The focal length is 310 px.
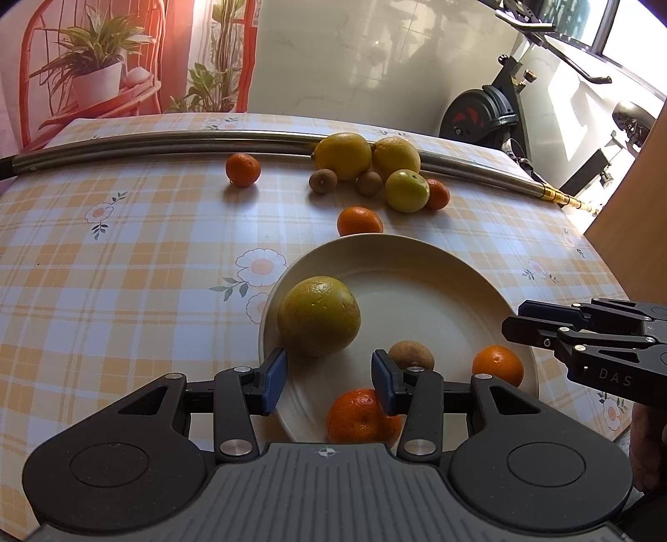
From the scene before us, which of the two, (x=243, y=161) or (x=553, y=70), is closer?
(x=243, y=161)

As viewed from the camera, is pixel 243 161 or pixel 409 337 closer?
pixel 409 337

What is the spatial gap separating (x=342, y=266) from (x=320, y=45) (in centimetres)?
131.3

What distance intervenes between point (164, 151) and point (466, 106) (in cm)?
135.5

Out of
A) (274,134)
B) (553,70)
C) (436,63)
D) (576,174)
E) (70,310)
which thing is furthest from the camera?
(436,63)

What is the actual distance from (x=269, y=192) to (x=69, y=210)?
21.6 cm

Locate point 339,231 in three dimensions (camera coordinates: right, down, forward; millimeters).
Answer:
(10, -43, 262)

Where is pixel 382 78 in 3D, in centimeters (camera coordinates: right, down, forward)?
(26.3, -96.8, 124.1)

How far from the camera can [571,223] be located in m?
0.444

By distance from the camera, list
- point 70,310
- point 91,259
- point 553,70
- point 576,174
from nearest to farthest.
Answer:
point 70,310 < point 91,259 < point 576,174 < point 553,70

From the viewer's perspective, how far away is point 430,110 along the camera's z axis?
1400mm

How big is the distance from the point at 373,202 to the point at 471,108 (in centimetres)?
122.1

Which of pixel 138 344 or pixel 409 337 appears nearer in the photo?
pixel 138 344

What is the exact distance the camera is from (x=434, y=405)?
7.8 cm

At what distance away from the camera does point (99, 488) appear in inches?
1.51

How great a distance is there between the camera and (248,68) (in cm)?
95.1

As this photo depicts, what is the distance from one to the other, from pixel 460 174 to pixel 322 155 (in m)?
0.220

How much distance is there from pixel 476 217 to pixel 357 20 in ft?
4.048

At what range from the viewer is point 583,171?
2.207ft

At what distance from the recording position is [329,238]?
0.272 metres

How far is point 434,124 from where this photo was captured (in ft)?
4.811

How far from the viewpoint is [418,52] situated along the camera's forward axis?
1.146 metres

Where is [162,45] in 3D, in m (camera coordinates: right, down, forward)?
(-0.426, -0.612, 0.546)
